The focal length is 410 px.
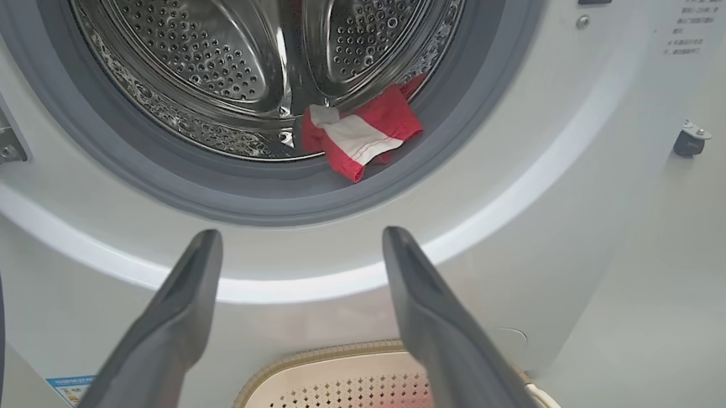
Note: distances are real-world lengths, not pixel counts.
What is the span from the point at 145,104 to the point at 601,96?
0.326 metres

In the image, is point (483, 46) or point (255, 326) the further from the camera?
point (255, 326)

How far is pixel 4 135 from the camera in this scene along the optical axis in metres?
0.242

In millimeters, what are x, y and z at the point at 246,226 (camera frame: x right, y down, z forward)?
(-100, 20, 342)

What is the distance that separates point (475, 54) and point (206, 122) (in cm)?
20.5

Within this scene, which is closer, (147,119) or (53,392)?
(147,119)

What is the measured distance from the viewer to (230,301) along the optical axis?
14.87 inches

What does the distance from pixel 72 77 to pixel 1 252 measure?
17.4 cm

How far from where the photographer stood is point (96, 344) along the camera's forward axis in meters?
0.390

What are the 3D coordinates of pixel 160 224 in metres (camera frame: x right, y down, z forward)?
(-0.167, 0.018, 0.318)

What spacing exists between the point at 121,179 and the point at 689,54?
1.351 feet

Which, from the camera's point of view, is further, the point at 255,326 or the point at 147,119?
the point at 255,326

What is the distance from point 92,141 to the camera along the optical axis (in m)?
0.267

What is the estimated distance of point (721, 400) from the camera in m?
0.674

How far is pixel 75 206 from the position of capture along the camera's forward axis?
28.7 cm

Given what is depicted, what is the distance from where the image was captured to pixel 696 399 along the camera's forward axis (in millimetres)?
664

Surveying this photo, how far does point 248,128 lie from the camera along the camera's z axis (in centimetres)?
32.6
